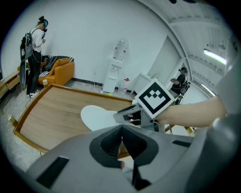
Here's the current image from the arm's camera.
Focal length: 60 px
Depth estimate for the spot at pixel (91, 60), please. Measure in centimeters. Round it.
about 119 cm
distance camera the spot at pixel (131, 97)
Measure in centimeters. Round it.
about 190 cm
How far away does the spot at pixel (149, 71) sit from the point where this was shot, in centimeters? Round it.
about 175 cm
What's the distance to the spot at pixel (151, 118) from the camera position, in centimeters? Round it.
about 11 cm
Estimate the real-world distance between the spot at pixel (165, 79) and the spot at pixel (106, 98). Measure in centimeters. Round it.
about 304 cm
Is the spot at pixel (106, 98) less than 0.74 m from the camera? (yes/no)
yes
